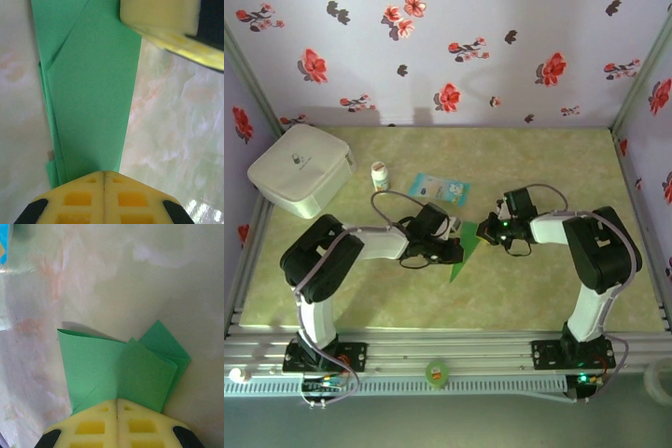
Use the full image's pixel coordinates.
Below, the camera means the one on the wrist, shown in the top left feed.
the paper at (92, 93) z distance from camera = 8.7 cm
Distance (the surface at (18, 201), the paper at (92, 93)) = 5.5 cm
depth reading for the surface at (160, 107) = 12.5 cm
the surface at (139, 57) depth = 10.6 cm
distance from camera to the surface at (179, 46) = 8.8 cm
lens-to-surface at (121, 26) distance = 9.2 cm
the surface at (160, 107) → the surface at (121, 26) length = 5.9 cm
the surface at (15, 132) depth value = 6.7 cm
